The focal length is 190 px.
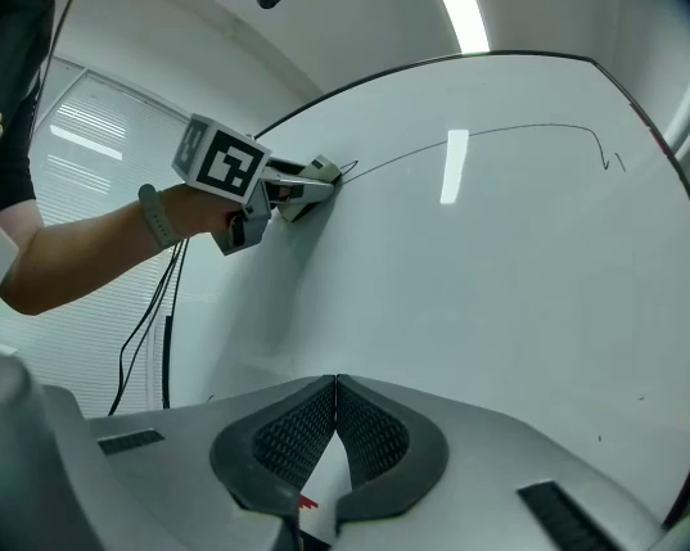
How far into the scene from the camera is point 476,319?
16.3 centimetres

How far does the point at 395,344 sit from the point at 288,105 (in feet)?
7.040

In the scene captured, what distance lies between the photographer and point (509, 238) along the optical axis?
16.1 centimetres

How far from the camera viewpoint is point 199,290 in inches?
16.65

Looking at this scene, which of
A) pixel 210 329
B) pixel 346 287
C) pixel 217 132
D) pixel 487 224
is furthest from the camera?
pixel 210 329

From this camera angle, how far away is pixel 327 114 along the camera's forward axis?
349 millimetres

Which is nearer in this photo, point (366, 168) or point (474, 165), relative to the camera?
point (474, 165)

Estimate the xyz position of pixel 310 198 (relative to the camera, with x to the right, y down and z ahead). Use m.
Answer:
(-0.049, -0.110, 0.264)

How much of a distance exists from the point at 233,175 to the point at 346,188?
15.7 cm

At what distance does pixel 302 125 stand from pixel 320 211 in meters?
0.279

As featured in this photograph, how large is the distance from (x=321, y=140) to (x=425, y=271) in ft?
1.038

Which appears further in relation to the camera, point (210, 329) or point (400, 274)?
point (210, 329)

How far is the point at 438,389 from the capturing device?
0.535 ft

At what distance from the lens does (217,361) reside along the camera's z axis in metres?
0.332

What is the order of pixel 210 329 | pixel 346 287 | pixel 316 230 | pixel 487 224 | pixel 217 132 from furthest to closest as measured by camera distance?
pixel 210 329 → pixel 316 230 → pixel 346 287 → pixel 487 224 → pixel 217 132

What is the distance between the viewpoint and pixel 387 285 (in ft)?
0.696

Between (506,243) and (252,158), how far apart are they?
0.897 ft

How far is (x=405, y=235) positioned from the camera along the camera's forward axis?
0.704 ft

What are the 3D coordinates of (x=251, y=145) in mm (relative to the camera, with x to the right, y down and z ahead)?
(-94, -130, 162)

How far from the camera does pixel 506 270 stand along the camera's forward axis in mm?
157

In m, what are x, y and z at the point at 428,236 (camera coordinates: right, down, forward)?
(0.092, -0.043, 0.202)

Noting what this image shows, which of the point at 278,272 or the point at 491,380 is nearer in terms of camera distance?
the point at 491,380

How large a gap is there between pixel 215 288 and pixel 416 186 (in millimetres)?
435
